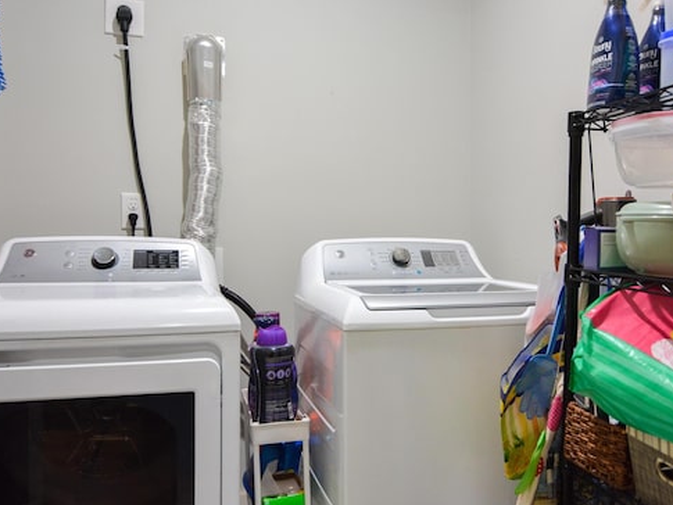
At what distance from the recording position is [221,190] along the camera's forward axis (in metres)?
2.02

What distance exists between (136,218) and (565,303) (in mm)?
1428

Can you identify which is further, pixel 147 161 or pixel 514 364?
pixel 147 161

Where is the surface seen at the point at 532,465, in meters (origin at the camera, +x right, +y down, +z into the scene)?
(0.41, 0.45, 1.17)

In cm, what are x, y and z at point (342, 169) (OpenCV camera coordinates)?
(2, -32, 218)

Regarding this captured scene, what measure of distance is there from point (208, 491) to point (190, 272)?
62cm

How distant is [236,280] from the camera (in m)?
2.07

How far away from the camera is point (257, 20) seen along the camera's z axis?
2071 mm

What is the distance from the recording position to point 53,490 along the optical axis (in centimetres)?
117

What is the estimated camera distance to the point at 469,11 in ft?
7.56

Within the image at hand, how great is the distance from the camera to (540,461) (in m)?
1.17

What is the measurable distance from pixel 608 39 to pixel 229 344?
3.17 ft

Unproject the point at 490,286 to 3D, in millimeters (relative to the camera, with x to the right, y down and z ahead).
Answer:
(470, 104, 1692)

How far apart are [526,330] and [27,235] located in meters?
1.60

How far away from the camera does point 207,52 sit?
74.2 inches

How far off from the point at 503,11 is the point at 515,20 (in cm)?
10

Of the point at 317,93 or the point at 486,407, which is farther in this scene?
the point at 317,93

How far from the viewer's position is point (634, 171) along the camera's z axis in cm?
111

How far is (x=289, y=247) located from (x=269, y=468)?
831mm

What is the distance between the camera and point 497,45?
2.12 meters

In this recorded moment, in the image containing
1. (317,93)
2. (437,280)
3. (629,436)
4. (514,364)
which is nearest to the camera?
(629,436)

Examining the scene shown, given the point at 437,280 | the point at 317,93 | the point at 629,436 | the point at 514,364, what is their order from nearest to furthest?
the point at 629,436, the point at 514,364, the point at 437,280, the point at 317,93
